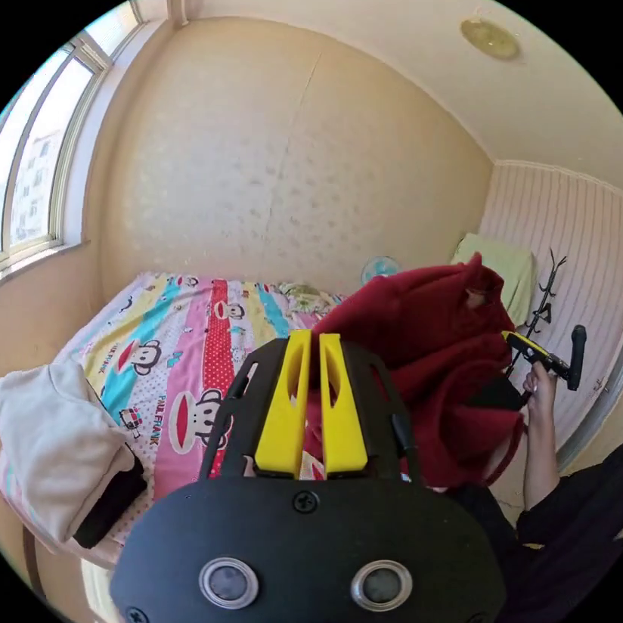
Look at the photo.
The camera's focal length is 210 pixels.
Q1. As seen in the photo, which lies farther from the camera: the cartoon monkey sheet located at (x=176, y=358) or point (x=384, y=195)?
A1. point (x=384, y=195)

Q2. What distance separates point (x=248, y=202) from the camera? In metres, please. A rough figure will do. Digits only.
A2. 1.49

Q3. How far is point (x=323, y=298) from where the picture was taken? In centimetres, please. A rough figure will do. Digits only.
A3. 179

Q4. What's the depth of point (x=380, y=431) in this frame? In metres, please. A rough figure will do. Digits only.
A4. 0.07

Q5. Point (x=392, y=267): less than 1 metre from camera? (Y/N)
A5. N

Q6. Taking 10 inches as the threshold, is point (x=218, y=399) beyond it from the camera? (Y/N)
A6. Y

